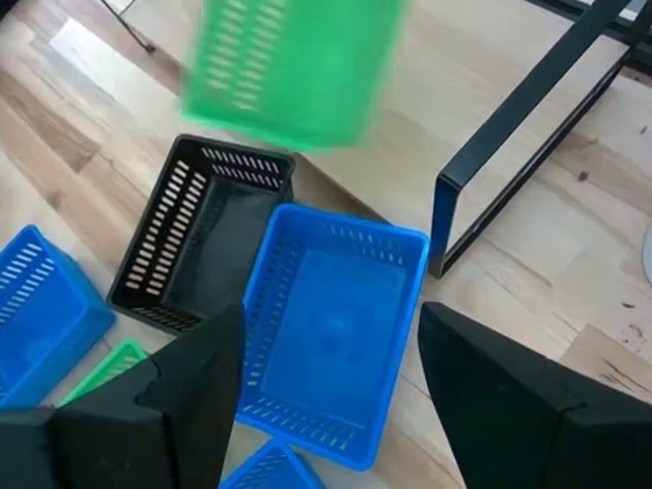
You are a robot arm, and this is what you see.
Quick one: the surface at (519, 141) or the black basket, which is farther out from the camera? The black basket
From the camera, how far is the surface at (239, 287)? 14.8 inches
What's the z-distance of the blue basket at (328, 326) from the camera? 13.7 inches
